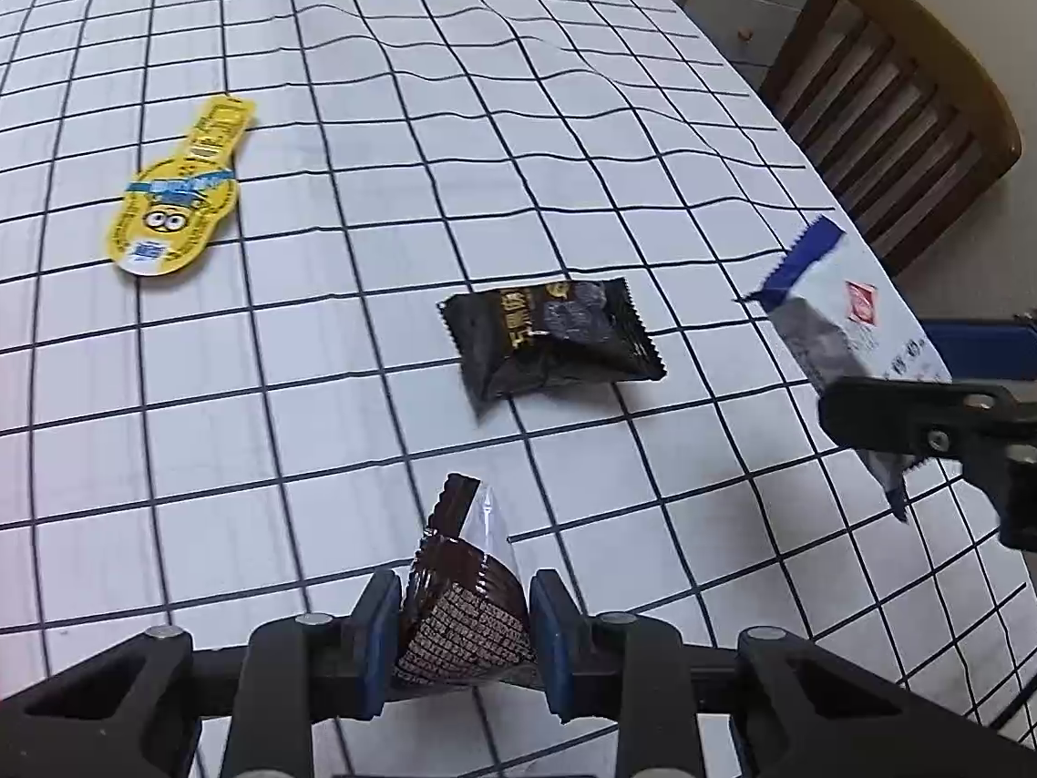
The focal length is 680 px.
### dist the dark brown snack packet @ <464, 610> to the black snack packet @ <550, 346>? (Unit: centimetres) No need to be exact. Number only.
13

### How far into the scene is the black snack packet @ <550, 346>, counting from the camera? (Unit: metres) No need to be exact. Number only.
0.24

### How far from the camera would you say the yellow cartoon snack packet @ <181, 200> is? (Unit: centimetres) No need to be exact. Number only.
27

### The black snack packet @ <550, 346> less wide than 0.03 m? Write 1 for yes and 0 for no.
0

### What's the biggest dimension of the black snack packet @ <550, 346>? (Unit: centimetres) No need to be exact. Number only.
7

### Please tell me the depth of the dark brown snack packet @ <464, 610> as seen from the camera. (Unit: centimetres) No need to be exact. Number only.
13

